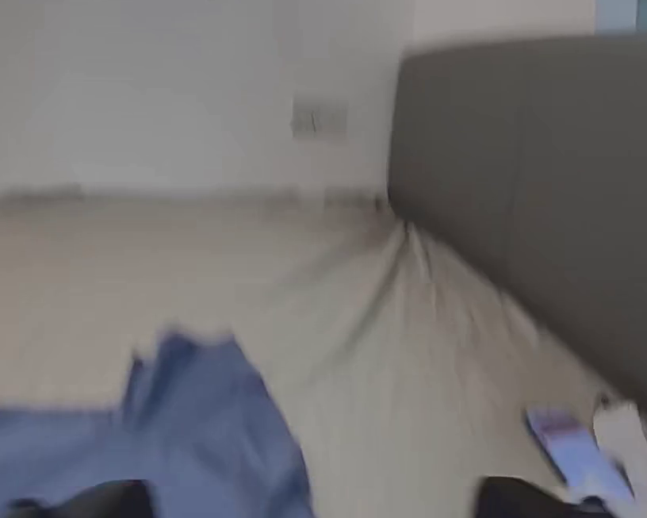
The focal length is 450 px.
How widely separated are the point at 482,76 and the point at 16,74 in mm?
1374

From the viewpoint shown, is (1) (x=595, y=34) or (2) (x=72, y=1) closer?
(1) (x=595, y=34)

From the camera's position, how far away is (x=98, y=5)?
1.158m

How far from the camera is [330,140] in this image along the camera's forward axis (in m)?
1.477

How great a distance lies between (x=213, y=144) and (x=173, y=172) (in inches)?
6.31

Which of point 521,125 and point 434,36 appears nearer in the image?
point 521,125

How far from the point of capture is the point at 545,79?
0.680 metres

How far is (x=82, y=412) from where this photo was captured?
1.446ft

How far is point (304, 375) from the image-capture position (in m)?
0.576

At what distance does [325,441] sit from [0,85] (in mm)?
1484

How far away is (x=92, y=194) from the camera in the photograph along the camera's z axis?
4.454 feet

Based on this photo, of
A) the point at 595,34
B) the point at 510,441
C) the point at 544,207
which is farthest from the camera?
the point at 544,207

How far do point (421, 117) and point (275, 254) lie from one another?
571 millimetres

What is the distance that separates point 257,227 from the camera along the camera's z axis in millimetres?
1171

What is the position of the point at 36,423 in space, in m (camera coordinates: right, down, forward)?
(-0.316, 0.176, 0.405)

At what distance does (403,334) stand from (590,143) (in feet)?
1.378

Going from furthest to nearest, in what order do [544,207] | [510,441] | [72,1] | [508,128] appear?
[72,1] > [508,128] > [544,207] > [510,441]

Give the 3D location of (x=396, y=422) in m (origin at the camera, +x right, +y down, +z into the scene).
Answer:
(0.087, 0.192, 0.502)

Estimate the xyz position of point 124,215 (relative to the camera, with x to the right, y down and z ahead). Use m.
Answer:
(-0.553, -0.126, 1.175)

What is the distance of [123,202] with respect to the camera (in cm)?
130.8

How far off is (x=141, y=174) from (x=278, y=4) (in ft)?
2.309

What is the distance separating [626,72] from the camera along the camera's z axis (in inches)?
19.97

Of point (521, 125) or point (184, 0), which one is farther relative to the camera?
point (184, 0)
